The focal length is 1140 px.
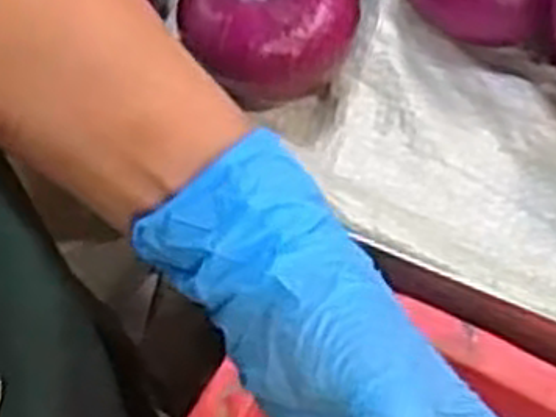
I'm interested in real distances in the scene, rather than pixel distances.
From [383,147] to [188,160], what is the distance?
21.6 cm

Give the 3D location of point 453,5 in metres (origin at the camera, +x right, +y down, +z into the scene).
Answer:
(0.087, -0.101, 0.571)

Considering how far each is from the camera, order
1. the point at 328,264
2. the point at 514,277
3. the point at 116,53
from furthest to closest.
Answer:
the point at 514,277 > the point at 116,53 > the point at 328,264

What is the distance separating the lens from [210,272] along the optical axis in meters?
0.359

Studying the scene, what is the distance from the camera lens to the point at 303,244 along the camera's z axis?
0.349m

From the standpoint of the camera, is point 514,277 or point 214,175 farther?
point 514,277

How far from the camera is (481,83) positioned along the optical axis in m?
0.578

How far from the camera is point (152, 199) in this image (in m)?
0.374

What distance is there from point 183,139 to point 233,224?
0.034 meters

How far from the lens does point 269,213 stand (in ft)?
1.178

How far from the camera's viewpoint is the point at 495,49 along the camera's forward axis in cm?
59.2

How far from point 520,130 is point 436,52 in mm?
64

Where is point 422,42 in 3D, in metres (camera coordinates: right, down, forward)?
(0.075, -0.086, 0.594)

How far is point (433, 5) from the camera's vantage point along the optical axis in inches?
22.95

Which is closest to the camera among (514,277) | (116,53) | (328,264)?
(328,264)

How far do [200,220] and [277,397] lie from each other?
6.1 centimetres

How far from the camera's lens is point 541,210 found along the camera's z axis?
550 millimetres

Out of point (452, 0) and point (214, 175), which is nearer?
point (214, 175)

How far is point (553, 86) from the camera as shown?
0.588 meters

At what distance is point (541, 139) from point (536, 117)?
1.2 cm

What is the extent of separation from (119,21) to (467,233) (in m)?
0.230

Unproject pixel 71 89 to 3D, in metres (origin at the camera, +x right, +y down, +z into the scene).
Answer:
(-0.067, -0.038, 0.379)

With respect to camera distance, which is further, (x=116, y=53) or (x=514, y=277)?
(x=514, y=277)
